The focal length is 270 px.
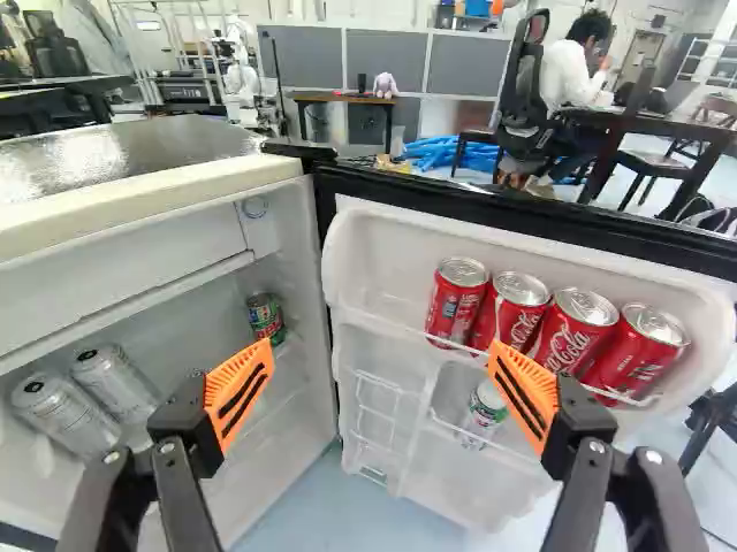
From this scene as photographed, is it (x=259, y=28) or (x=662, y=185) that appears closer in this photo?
(x=259, y=28)

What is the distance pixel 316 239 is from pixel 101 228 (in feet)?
0.746

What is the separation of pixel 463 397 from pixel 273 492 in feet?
1.982

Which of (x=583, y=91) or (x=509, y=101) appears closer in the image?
(x=583, y=91)

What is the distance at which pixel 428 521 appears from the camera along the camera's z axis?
67.7cm

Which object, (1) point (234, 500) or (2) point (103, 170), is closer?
(2) point (103, 170)

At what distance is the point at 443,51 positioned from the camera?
286.9 centimetres

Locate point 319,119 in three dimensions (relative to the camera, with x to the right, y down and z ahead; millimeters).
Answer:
(-696, -1913, 3116)

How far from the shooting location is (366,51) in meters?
2.774

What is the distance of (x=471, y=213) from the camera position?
0.283 metres

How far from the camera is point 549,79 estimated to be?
1681 millimetres

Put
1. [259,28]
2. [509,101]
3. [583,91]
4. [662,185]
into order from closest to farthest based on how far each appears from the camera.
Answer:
[583,91], [509,101], [259,28], [662,185]

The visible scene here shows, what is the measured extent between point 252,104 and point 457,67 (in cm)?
219.8

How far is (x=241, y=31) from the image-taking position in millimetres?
2091

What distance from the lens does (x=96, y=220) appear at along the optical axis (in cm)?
21.2

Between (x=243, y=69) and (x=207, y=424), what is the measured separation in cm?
297.4

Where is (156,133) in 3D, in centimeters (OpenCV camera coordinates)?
(-32.4, -22.1, 38.9)

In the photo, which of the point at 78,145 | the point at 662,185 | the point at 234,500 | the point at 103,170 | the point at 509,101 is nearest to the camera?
the point at 103,170

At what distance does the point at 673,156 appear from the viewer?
2.209 metres

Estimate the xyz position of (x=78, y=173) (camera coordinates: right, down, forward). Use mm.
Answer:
(-295, -111, 259)

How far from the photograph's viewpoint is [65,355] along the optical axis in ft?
1.227

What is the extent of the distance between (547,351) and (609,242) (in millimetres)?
116

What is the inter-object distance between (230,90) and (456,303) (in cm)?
303.4
